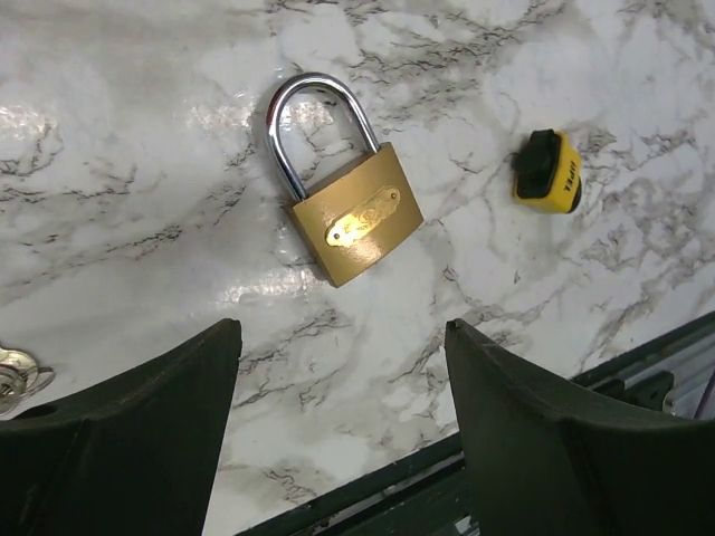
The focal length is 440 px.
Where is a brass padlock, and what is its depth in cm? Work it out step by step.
Position in the image: (351, 222)
Endpoints: (286, 80), (382, 256)
Size in the image = √((382 - 286)² + (256 - 80)²) = 200 px
Physical size ≈ 9.9 cm
Distance = focal length · physical size / size in the image = 440 · 9.9 / 200 = 21.8 cm
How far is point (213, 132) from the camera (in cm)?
19.7
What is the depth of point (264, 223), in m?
0.22
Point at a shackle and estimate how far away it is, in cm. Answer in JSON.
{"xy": [298, 83], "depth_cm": 20.6}
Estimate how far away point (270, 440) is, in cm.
24.3
